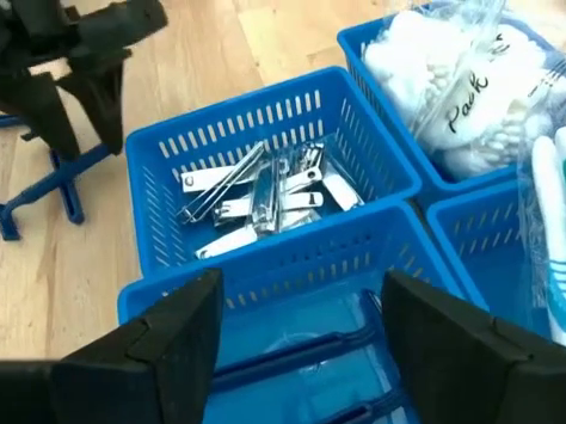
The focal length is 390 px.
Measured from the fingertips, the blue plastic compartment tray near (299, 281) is 0.11 m away.
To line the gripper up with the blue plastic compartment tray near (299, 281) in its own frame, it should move 0.01 m right and 0.06 m down.
